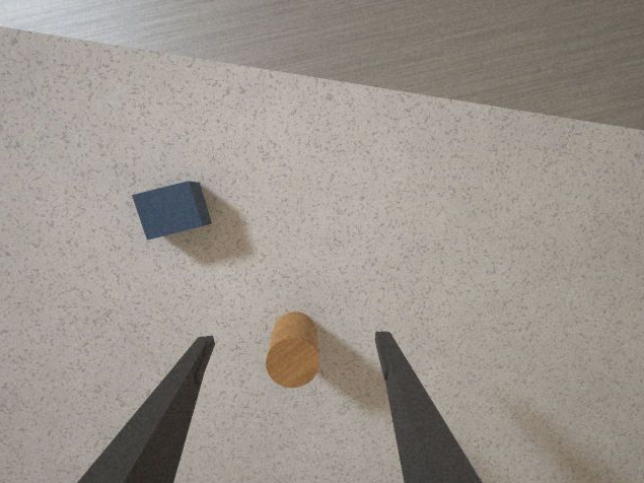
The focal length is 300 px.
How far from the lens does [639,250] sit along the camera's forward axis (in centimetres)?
19.8

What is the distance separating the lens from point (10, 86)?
0.163 m

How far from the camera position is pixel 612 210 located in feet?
0.634

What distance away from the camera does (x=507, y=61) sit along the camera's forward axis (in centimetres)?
17.8

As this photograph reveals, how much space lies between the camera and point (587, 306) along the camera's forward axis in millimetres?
202

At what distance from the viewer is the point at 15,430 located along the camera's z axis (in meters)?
0.190

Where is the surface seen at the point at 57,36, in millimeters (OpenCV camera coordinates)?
(-140, -109, 161)

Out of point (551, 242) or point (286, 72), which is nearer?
point (286, 72)

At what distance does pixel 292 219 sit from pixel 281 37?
102 millimetres

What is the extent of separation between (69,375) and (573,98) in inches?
13.79

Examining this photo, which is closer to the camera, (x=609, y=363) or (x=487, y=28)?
(x=487, y=28)

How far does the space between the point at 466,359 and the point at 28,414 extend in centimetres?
28.0

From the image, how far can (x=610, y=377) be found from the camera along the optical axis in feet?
0.690

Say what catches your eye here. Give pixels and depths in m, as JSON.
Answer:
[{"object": "cylinder", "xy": [293, 350], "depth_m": 0.155}, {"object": "block", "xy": [171, 209], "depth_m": 0.160}]

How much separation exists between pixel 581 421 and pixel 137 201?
31.9 centimetres

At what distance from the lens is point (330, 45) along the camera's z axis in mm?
171

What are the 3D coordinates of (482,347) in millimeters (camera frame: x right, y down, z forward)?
(105, 70, 201)
